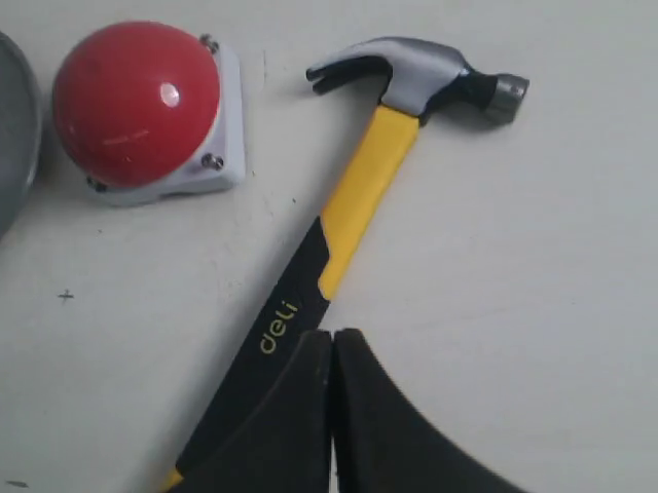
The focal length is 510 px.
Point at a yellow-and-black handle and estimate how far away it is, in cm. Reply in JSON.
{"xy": [295, 307], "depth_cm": 24.5}
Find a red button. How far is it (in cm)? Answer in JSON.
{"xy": [136, 92], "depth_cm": 23.7}
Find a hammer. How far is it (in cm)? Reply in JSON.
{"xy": [430, 76], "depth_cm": 25.2}
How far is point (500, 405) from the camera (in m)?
0.24
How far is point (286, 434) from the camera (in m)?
0.07
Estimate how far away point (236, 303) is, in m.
0.28
